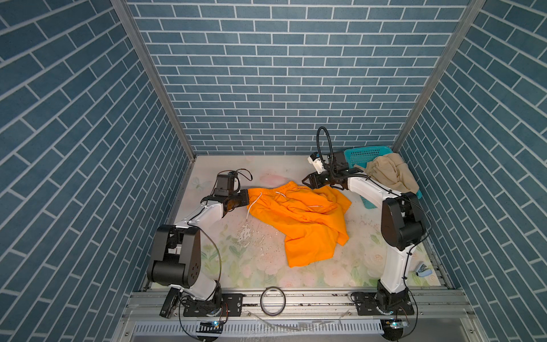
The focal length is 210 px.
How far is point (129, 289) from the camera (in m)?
0.77
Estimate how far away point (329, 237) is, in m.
0.87
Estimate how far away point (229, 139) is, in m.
1.21
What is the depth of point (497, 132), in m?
0.66
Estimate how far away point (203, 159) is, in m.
1.24
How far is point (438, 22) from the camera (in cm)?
77.3
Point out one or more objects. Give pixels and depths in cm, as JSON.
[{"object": "coiled black cable", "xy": [280, 311], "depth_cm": 73.3}, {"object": "aluminium front rail", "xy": [298, 317], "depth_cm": 73.4}, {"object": "small blue white clip", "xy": [422, 271], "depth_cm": 80.9}]
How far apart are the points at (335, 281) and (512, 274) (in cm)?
52.1
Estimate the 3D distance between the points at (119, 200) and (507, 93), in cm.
128.2
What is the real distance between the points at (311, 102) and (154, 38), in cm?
69.0
